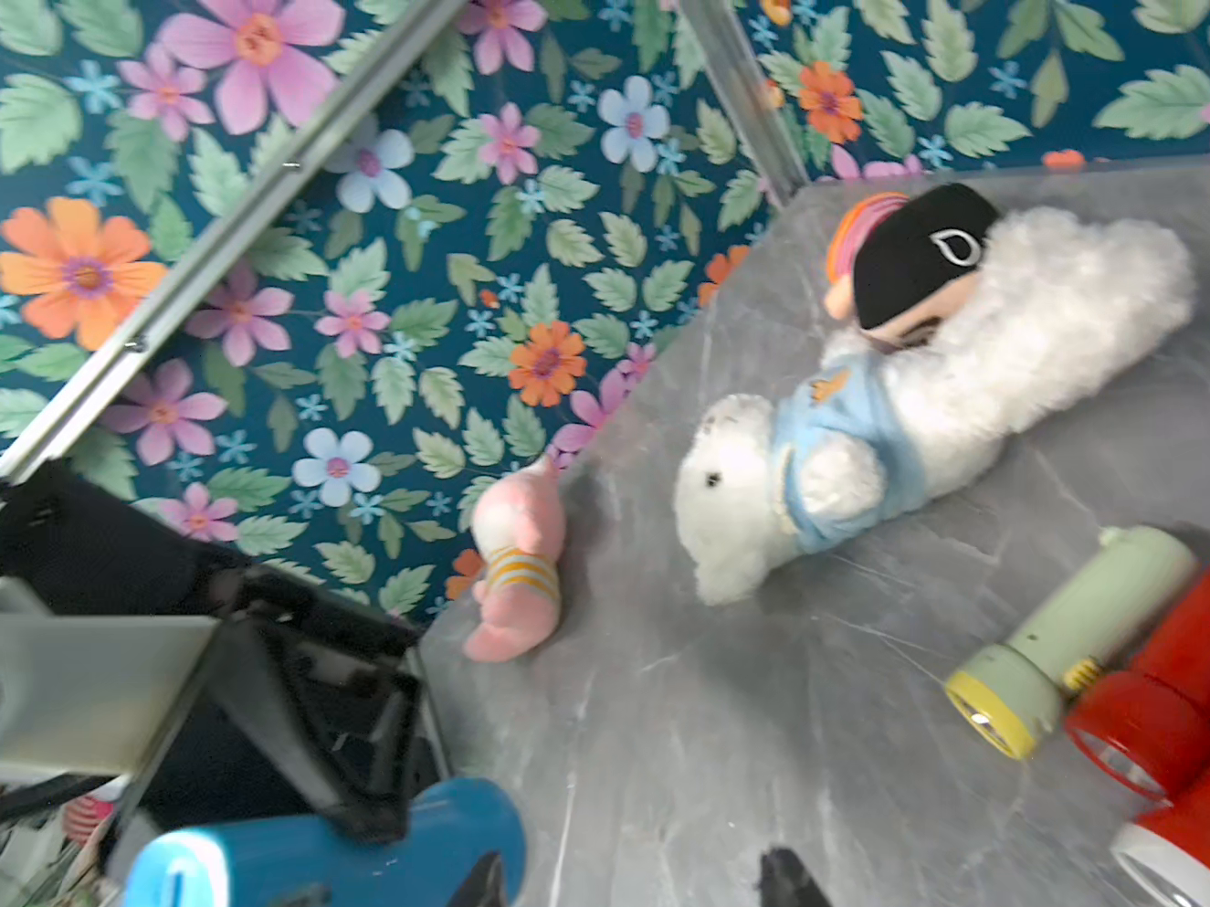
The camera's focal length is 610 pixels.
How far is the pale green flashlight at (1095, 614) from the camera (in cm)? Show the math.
Physical size ≈ 12.4 cm
Edges: (976, 729), (1175, 538)
Size in pixels = √((1175 − 976)² + (729 − 538)²) = 276 px
Distance = focal length × physical size ÷ size in pixels = 610 × 12.4 ÷ 276 = 27.4 cm
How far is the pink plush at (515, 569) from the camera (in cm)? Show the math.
Physical size ≈ 17.8 cm
Edges: (510, 657), (521, 469)
Size in pixels = √((521 − 510)² + (657 − 469)²) = 188 px
Distance = focal length × physical size ÷ size in pixels = 610 × 17.8 ÷ 188 = 57.8 cm
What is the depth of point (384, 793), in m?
0.175
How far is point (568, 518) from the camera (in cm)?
69.0
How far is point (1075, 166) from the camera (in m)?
0.513
